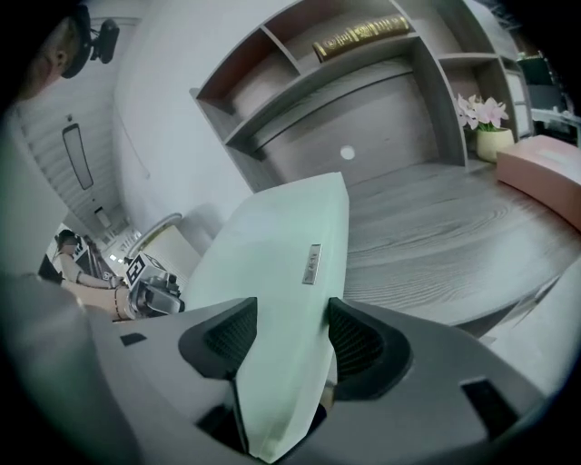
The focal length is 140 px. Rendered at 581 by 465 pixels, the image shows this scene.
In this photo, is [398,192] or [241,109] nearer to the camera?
[398,192]

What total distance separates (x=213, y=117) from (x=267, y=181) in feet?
0.980

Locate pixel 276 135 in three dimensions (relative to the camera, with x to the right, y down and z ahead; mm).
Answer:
(-54, -341, 424)

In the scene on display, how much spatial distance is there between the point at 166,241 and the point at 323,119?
38.13 inches

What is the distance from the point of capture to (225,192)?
68.7 centimetres

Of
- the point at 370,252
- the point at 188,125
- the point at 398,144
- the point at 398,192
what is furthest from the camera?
the point at 188,125

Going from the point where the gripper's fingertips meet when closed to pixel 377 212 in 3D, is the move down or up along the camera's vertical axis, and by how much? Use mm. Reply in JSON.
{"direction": "up", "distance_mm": 93}

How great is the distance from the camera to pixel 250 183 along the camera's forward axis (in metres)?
0.429

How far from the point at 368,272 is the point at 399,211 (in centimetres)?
15.0

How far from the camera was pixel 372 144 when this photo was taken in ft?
1.150

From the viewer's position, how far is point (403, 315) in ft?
0.200

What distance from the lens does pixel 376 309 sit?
2.95 inches

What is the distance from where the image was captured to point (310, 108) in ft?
1.096

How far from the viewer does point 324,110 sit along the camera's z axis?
0.332 metres

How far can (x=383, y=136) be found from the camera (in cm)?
32.2

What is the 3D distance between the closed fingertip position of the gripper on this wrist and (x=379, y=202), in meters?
0.301

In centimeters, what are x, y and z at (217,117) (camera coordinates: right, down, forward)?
(-25.6, -39.6, 35.6)

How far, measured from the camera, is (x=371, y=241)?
0.207 m

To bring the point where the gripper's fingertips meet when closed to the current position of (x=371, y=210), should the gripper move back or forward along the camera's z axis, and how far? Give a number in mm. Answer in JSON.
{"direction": "forward", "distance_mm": 168}

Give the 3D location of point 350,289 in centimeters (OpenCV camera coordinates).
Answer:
(7.7, 7.4, 16.4)

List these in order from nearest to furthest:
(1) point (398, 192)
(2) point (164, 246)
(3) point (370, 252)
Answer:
(3) point (370, 252) < (1) point (398, 192) < (2) point (164, 246)

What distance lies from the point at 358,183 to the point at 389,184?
0.134 m

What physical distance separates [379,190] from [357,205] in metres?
0.085

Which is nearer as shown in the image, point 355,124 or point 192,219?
point 355,124

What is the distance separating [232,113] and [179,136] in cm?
43.3

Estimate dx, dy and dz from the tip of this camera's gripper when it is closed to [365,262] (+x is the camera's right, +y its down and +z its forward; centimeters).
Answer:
(11.3, -0.9, 7.6)

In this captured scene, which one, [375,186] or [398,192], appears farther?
[375,186]
